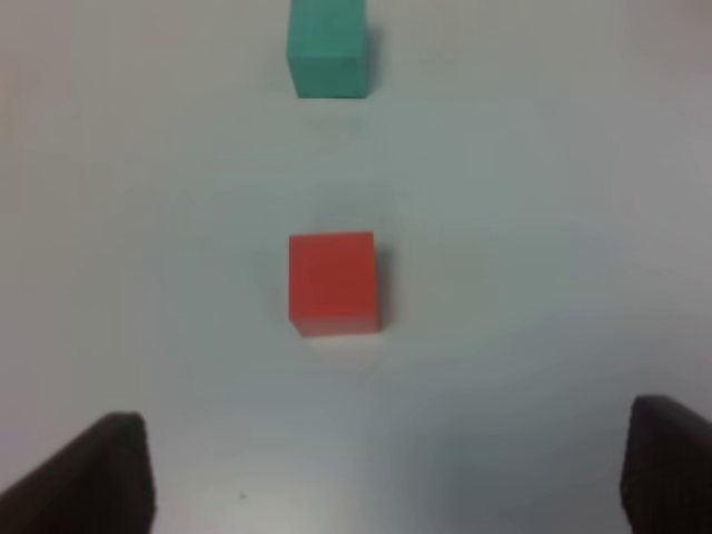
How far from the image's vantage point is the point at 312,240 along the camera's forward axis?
0.994ft

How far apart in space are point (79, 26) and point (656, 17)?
1.131 feet

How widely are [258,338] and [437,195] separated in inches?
4.75

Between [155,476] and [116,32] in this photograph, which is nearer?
[155,476]

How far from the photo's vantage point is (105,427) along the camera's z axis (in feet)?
0.357

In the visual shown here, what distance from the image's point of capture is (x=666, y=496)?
0.344ft

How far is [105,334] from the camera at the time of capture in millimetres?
346

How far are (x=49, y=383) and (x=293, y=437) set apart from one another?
12.6 cm

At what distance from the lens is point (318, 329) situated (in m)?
0.323

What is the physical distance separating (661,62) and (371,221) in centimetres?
18.7

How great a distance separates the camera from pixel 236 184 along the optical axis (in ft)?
1.224

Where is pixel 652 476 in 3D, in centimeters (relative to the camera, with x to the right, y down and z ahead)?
(4.7, 3.3, 10.9)

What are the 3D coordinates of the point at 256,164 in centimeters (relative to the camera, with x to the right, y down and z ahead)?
(-5.7, -5.8, 37.7)

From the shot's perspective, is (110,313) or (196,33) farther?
(196,33)

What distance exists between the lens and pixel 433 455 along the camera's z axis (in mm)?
314

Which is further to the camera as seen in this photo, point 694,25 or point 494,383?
point 694,25

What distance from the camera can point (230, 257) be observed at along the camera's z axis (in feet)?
1.172

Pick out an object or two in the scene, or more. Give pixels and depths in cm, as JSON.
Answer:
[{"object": "red cube", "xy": [332, 282], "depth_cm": 30.1}, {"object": "teal cube", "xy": [328, 47], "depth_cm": 35.9}]
